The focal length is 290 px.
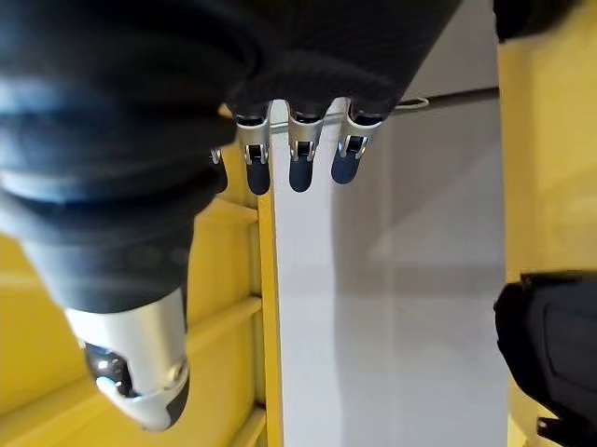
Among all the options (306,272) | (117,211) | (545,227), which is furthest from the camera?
(306,272)

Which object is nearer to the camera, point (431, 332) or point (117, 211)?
point (117, 211)

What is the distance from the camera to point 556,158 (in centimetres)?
28.6

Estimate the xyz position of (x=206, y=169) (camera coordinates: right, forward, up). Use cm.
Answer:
(-1.7, 6.6, 1.5)

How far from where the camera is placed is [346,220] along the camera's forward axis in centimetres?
74.0

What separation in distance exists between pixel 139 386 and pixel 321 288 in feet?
2.372

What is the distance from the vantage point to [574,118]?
0.260 m

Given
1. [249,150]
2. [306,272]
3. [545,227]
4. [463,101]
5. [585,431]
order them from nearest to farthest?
[249,150], [585,431], [545,227], [463,101], [306,272]

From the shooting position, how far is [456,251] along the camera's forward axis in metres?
0.657

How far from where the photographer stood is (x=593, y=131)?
0.238 m

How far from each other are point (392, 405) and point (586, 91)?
729 millimetres

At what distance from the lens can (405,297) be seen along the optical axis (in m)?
0.704

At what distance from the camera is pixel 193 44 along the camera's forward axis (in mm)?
48

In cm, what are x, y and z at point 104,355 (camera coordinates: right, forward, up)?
(-4.3, 7.1, -2.8)

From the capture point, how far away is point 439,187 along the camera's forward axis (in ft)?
2.161

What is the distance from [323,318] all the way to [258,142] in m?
0.693

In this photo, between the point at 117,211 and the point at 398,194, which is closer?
the point at 117,211

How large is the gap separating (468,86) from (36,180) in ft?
2.576

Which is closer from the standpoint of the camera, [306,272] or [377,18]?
[377,18]

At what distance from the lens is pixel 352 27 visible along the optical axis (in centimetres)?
6.1

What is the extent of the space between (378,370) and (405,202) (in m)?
0.421

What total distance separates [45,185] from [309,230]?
73.6 cm

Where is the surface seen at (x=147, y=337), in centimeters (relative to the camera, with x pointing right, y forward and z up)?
(-3.3, 7.2, -2.4)
